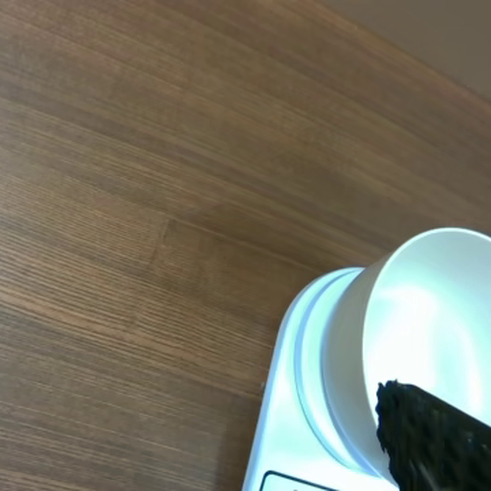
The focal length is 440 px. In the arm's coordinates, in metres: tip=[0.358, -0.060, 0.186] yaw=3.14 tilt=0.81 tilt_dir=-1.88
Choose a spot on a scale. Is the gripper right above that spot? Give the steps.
Scale: pixel (302, 458)
Where the gripper would land: (83, 392)
Gap right in the picture ≈ 0.139 m
Gap up in the picture ≈ -0.041 m
Picture right, in the arm's axes = (cos(yaw), sin(yaw)) = (cos(3.14), sin(3.14)) = (-1.000, 0.002)
Picture up, in the arm's axes = (-sin(yaw), cos(yaw)) = (-0.002, -1.000)
Move = gap right × picture right + gap up × picture up = 0.139 × (-1.000, 0.002) + (-0.041) × (-0.002, -1.000) = (-0.139, 0.041) m
New position = tip + move = (0.358, -0.060) + (-0.139, 0.041) = (0.219, -0.019) m
Length of the move = √((-0.139)² + 0.041²) = 0.145 m
Lined up (within 0.02 m)? 0.145 ≥ 0.02, so no
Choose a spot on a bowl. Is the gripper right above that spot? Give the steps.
Bowl: pixel (450, 326)
Where the gripper would land: (83, 392)
Gap right in the picture ≈ 0.256 m
Gap up in the picture ≈ 0.046 m
Picture right, in the arm's axes = (cos(yaw), sin(yaw)) = (cos(3.14), sin(3.14)) = (-1.000, 0.002)
Picture up, in the arm's axes = (-sin(yaw), cos(yaw)) = (-0.002, -1.000)
Move = gap right × picture right + gap up × picture up = 0.256 × (-1.000, 0.002) + 0.046 × (-0.002, -1.000) = (-0.256, -0.045) m
New position = tip + move = (0.358, -0.060) + (-0.256, -0.045) = (0.102, -0.105) m
Length of the move = √((-0.256)² + (-0.045)²) = 0.260 m
Lined up (within 0.02 m)? 0.260 ≥ 0.02, so no
